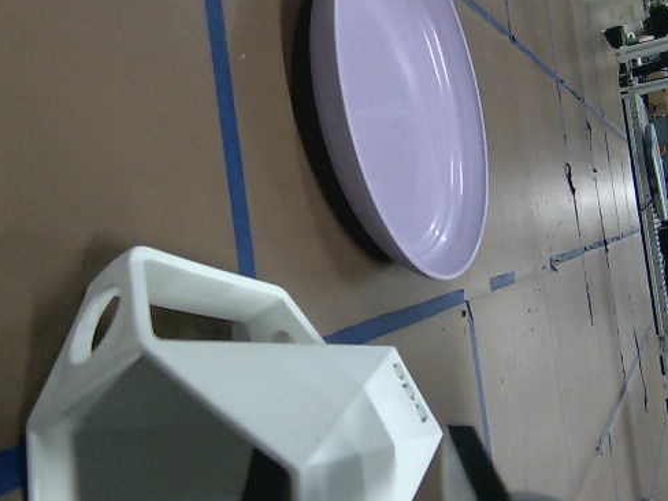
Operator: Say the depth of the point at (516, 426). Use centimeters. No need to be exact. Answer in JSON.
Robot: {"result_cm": 51}
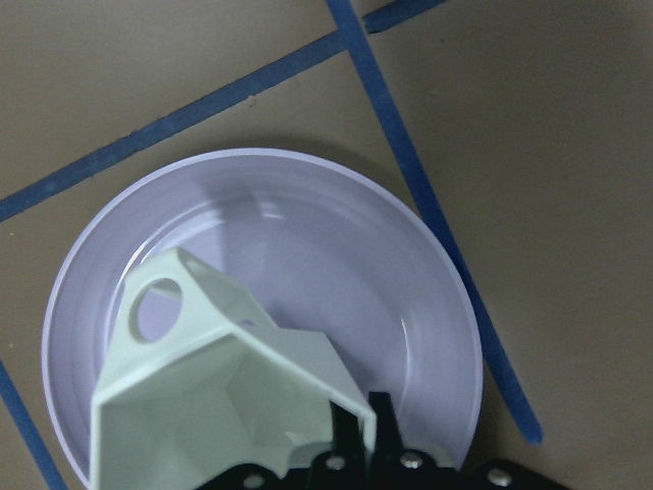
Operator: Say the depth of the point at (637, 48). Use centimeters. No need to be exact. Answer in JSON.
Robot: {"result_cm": 21}
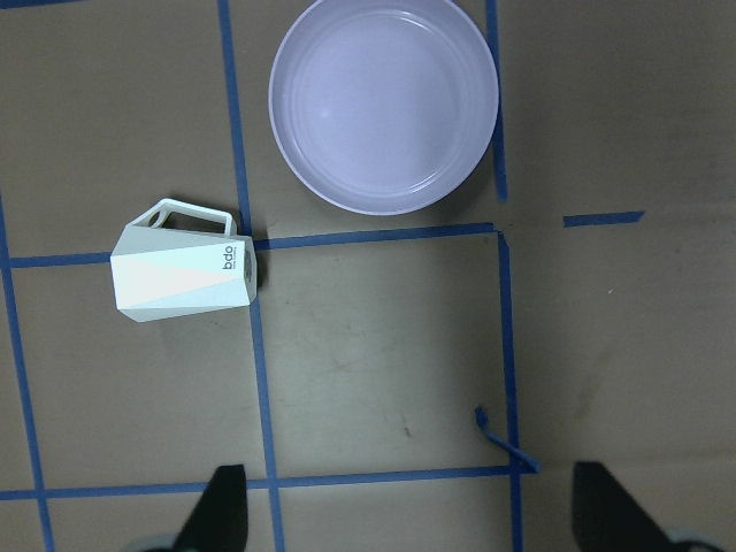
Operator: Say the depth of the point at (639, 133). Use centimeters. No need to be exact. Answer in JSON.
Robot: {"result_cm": 48}
